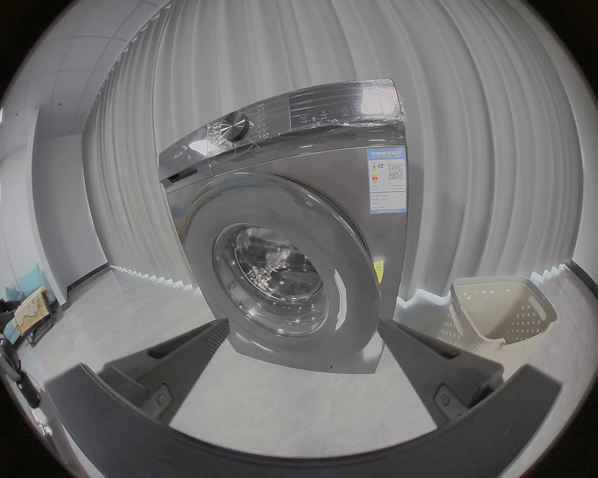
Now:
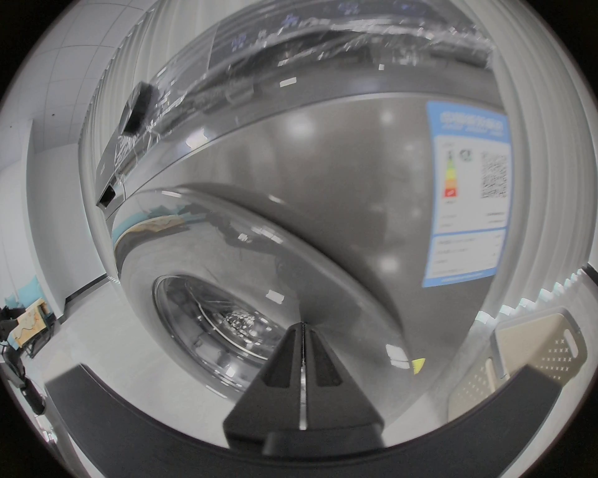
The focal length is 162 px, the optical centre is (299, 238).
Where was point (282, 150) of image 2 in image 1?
[318, 163]
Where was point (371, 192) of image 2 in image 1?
[346, 178]
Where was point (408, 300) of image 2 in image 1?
[364, 219]
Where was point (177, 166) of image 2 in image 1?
[269, 163]
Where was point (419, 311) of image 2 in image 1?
[370, 226]
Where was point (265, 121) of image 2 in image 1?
[313, 152]
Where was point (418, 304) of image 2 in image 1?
[369, 222]
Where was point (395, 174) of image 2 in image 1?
[354, 172]
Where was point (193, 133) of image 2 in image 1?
[280, 150]
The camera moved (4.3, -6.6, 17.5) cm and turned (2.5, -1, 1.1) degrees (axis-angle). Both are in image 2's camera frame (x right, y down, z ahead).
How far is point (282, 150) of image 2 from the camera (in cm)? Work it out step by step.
In image 1: (318, 163)
Lens distortion: too large to triangulate
Estimated depth ≈ 8.1 cm
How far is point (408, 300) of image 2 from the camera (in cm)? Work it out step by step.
In image 1: (364, 219)
Lens distortion: too large to triangulate
Estimated depth ≈ 9.4 cm
